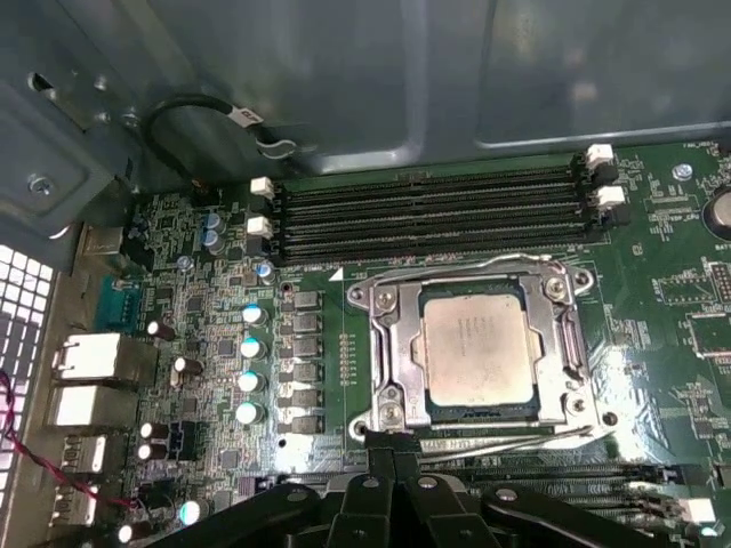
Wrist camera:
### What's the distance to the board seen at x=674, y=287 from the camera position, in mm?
The depth is 184 mm.

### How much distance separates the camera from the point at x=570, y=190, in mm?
Around 199 mm.

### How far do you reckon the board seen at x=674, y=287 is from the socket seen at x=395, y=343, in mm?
Around 117 mm.

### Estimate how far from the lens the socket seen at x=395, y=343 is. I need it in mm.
185 mm or so.

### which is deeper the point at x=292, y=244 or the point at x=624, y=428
That would be the point at x=292, y=244.

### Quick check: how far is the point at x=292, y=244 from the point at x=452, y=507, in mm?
Close to 138 mm.

